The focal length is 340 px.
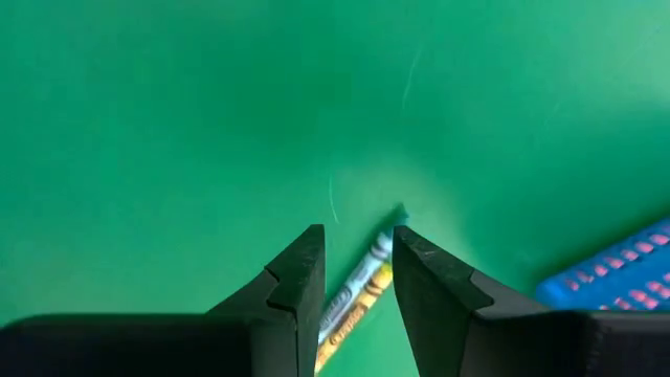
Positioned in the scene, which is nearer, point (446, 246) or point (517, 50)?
point (517, 50)

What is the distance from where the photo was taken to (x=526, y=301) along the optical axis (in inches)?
2.47

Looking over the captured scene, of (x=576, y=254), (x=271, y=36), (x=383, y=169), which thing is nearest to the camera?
(x=271, y=36)

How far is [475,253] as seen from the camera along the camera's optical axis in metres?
0.165

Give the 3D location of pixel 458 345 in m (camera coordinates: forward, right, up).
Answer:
(0.065, 0.024, -0.031)

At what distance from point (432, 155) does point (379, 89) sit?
0.121 ft

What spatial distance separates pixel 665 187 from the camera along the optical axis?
15.8 cm

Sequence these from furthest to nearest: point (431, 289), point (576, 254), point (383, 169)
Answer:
point (576, 254), point (383, 169), point (431, 289)

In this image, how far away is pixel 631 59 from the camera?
136mm

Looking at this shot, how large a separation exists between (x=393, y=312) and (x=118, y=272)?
135 mm

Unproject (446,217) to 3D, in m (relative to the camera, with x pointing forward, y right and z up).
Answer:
(0.158, 0.053, -0.015)

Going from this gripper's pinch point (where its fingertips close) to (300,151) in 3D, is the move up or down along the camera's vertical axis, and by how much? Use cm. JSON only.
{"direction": "up", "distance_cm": 3.3}

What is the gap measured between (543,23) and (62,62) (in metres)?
0.183

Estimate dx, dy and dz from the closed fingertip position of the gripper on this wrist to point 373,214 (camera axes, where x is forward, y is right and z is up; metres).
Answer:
(0.046, 0.008, 0.006)

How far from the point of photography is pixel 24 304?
0.162m

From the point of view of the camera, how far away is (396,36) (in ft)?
0.423

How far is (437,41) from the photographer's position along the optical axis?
0.130 meters

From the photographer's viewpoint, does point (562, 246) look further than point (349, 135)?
Yes

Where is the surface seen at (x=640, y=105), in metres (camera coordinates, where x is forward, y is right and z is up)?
(0.143, 0.131, 0.034)

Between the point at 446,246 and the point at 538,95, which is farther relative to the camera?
the point at 446,246

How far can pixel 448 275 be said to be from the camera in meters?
0.072

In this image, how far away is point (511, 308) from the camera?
0.060 m

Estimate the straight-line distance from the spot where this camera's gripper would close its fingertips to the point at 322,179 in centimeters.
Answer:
4.6

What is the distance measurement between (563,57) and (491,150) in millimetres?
45

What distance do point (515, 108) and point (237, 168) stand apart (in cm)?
11.9

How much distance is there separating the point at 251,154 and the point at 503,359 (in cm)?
11.6

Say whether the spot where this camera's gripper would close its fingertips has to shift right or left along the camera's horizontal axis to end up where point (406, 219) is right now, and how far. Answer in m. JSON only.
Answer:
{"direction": "right", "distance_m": 0.024}
